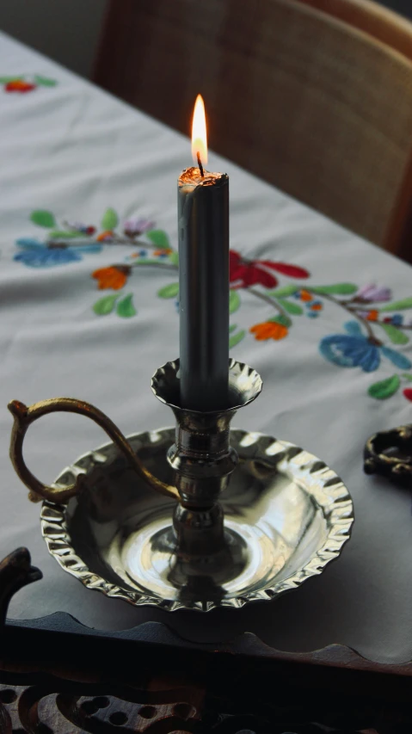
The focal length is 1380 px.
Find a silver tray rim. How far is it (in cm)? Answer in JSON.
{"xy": [270, 592], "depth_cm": 57.3}
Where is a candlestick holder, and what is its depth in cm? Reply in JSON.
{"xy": [192, 509], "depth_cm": 60.6}
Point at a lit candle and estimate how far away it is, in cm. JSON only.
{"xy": [204, 279], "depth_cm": 54.6}
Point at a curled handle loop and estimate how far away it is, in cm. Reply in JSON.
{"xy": [78, 485], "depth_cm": 62.2}
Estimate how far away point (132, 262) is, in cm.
90.2
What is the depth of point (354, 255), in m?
0.92
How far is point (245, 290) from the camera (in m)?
0.87
